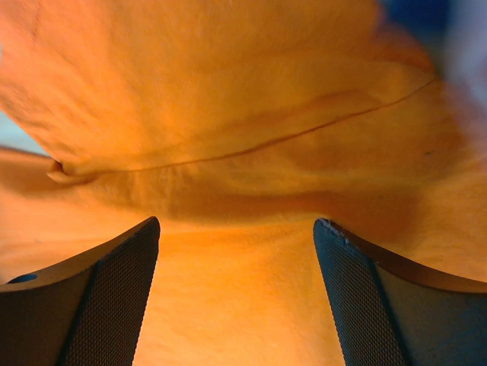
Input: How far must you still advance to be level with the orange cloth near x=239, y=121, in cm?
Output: 2.8
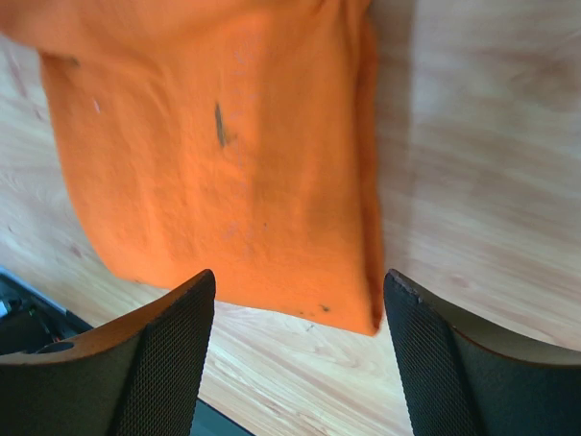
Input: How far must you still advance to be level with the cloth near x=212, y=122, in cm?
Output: 8.1
